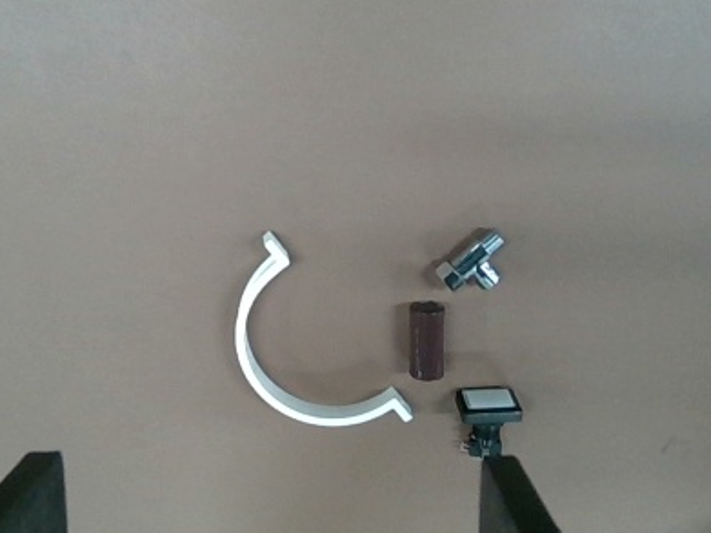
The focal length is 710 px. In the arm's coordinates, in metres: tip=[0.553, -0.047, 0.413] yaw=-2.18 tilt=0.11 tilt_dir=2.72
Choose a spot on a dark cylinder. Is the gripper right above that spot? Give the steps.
Dark cylinder: at (426, 315)
Where the gripper would land: (292, 202)
Offset right in the picture ≈ 0.107 m
Offset up in the picture ≈ -0.092 m
Picture right, in the arm's axes = (cos(yaw), sin(yaw)) = (cos(-2.18), sin(-2.18)) = (-0.572, -0.820)
Picture up, in the arm's axes = (-sin(yaw), cos(yaw)) = (0.820, -0.572)
Move = offset right × picture right + offset up × picture up = 0.107 × (-0.572, -0.820) + (-0.092) × (0.820, -0.572) = (-0.137, -0.035) m
Target = tip + move = (0.553, -0.047) + (-0.137, -0.035) = (0.416, -0.082) m
Length of the move = √((-0.137)² + (-0.035)²) = 0.141 m
Lined up (within 0.02 m)? 0.141 ≥ 0.02, so no
